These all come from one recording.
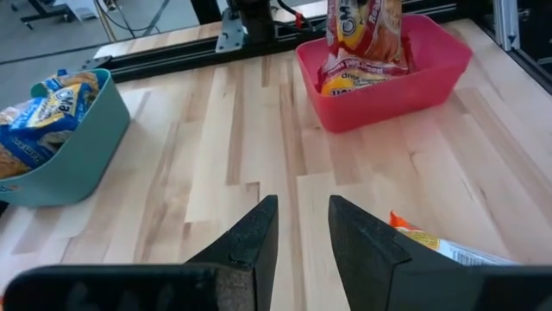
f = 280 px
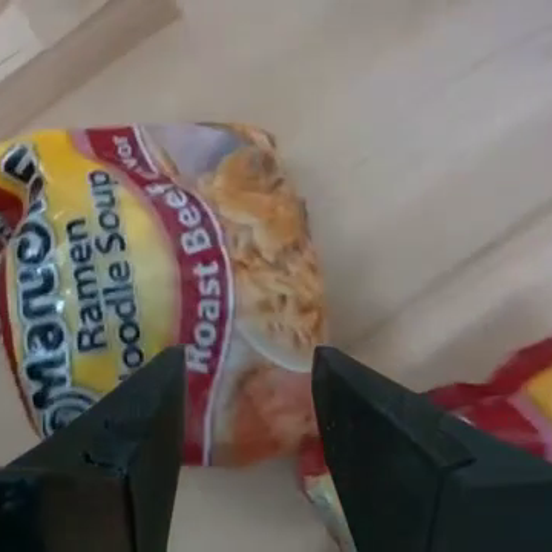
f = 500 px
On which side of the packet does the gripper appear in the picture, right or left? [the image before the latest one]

left

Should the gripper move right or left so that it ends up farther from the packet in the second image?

right

